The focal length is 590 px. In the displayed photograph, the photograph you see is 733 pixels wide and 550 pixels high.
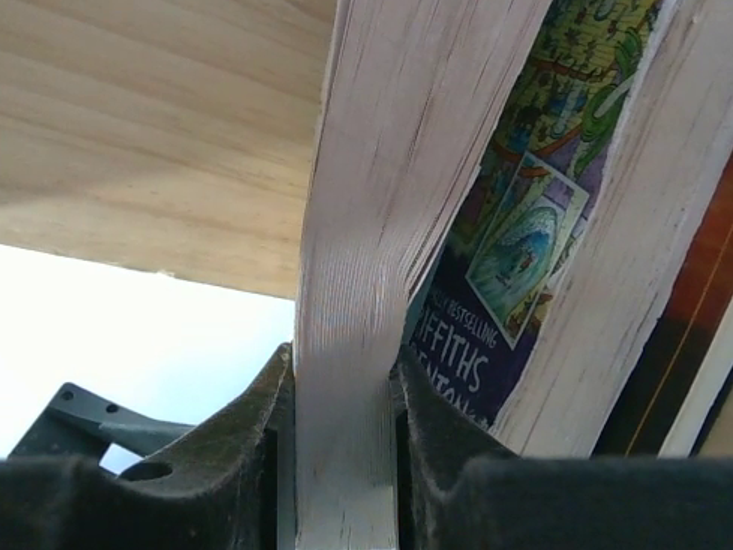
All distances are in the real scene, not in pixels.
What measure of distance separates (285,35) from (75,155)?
0.085m

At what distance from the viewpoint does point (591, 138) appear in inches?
4.94

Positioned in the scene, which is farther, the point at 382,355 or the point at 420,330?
the point at 420,330

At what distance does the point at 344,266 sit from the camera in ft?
0.414

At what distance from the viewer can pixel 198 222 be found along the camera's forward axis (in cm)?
22.4

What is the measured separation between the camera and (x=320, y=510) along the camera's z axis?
0.432ft

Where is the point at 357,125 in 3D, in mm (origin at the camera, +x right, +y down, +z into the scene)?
(-2, -30, 120)

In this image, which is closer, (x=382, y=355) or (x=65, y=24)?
(x=382, y=355)

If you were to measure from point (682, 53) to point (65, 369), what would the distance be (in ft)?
2.271

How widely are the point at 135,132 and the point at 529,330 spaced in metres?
0.154

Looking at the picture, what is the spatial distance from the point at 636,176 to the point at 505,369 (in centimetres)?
5.1

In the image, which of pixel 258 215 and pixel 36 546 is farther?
pixel 258 215

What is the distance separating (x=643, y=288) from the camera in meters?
0.125

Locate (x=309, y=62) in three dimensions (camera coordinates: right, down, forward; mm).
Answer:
(-21, -79, 218)

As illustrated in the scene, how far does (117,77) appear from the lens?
0.200 meters

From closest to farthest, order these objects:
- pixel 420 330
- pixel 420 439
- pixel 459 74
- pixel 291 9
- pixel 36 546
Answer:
pixel 36 546, pixel 420 439, pixel 459 74, pixel 420 330, pixel 291 9

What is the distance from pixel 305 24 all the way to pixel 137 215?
0.093 meters

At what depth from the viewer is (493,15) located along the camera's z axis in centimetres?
12.1

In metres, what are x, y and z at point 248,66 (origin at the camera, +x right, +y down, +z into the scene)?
(-0.042, -0.075, 0.212)

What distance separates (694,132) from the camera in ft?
0.382

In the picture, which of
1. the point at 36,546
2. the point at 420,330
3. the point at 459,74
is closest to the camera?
the point at 36,546

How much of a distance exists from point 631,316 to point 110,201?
17.6 centimetres

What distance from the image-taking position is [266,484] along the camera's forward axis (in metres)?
0.089
